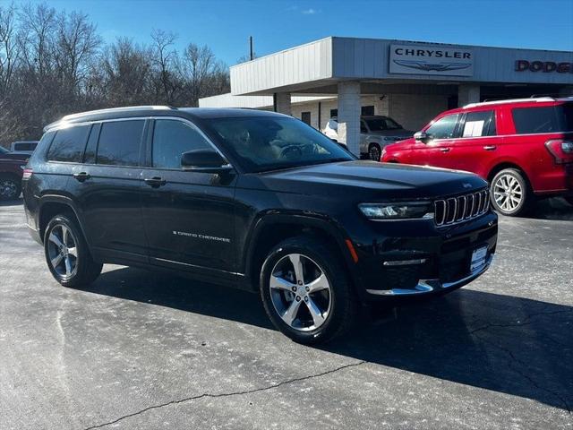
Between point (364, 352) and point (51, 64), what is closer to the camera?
point (364, 352)

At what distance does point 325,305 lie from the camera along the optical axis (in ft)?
13.4

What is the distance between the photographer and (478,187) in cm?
437

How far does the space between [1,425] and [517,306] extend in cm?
414

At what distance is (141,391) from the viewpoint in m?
3.53

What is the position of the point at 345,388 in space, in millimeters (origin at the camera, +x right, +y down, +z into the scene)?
(372, 1100, 3496)

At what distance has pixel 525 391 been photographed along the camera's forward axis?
3.39 m

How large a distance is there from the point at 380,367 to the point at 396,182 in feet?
4.27

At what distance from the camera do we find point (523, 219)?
9.51 meters

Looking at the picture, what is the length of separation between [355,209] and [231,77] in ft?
77.4

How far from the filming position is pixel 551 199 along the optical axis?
1155 centimetres

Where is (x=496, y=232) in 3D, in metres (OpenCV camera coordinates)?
(1.77, 0.15, 4.64)

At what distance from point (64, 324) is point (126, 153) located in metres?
1.68

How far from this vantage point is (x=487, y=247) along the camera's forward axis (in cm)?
443

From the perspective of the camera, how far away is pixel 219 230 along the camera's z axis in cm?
452

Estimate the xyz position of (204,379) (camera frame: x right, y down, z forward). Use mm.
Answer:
(-547, 1098, 3680)

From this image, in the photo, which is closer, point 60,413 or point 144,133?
point 60,413

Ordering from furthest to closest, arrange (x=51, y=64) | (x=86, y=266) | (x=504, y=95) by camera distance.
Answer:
(x=51, y=64), (x=504, y=95), (x=86, y=266)

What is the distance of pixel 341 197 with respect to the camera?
12.6 ft

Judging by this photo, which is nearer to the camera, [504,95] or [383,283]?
[383,283]

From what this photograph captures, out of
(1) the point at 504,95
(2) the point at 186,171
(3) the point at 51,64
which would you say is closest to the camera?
(2) the point at 186,171

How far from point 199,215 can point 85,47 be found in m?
59.6

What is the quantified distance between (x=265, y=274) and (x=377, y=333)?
102cm
